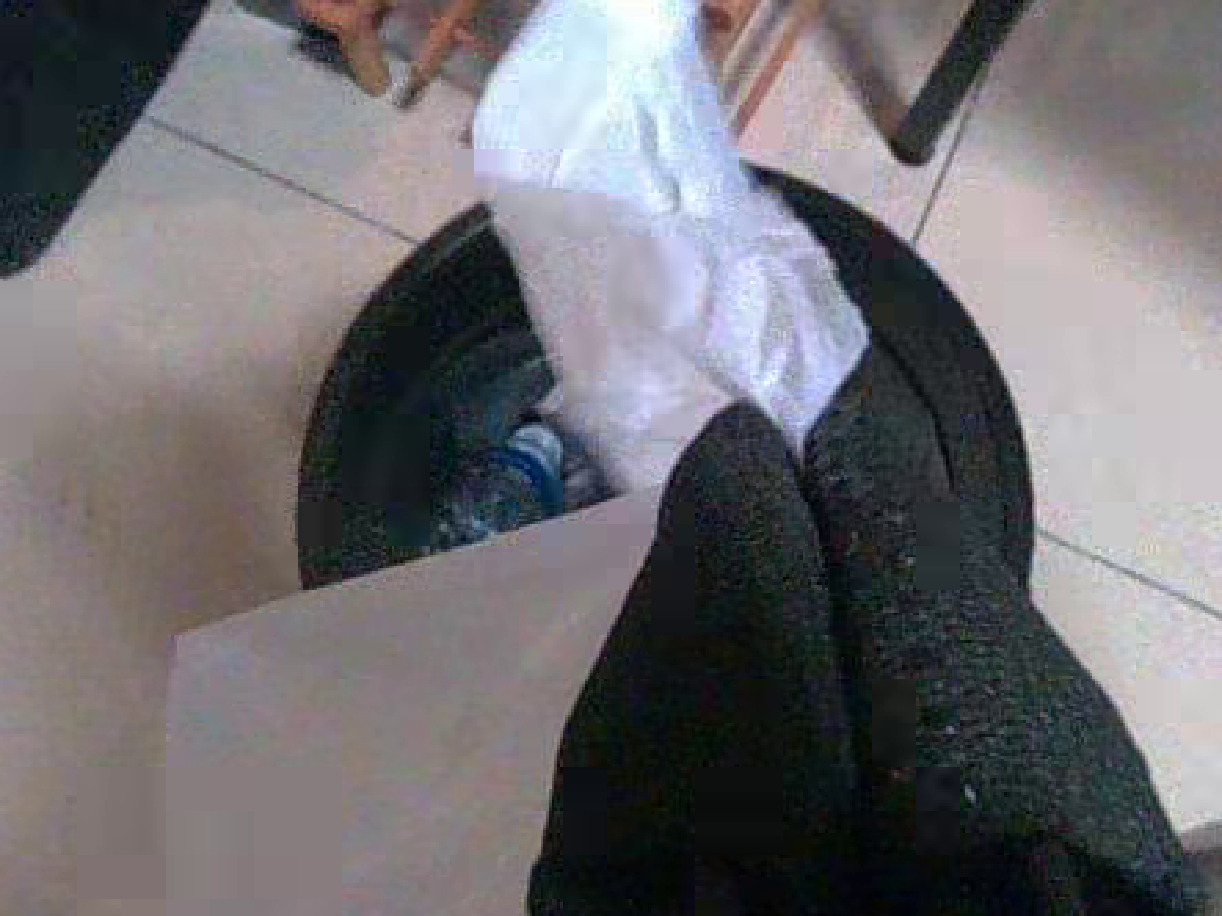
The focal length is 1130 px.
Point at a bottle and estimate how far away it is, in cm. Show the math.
Pixel: (508, 486)
Endpoints: (447, 501), (562, 462)
Apparent size = sqrt((562 - 447)^2 + (501 - 462)^2) = 121 px
Actual size: about 6.3 cm
Distance from the camera = focal length * actual size / apparent size = 1130 * 6.3 / 121 = 58.8 cm
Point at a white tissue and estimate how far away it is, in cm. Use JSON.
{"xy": [679, 293], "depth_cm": 11.6}
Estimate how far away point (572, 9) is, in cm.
12.4
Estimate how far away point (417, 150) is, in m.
0.648
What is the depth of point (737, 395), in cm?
11.0
